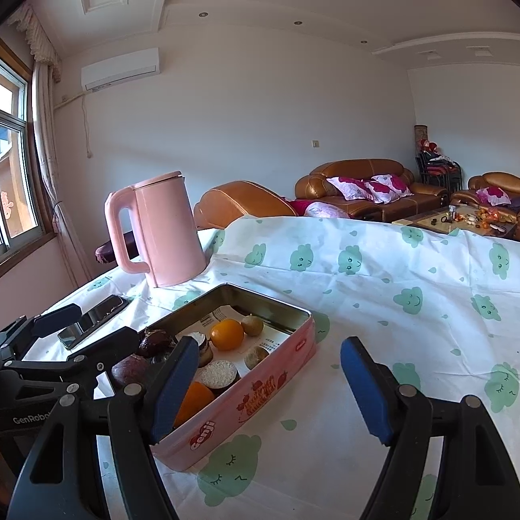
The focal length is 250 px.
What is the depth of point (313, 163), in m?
2.77
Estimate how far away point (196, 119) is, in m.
2.04
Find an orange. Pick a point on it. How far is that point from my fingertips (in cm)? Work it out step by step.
Where the fingertips would meet: at (270, 343), depth ≈ 12.9 cm
Orange: at (226, 335), depth ≈ 26.7 cm
Forward = object depth - fingertip depth = 26.7 - 12.9 = 13.8 cm
Right of the fingertips ≈ -4.8 cm
Down from the fingertips ≈ 3.0 cm
Straight-line distance = sqrt(forward^2 + right^2 + down^2) = sqrt(13.8^2 + (-4.8)^2 + 3.0^2) = 14.9 cm
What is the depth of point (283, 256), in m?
0.47
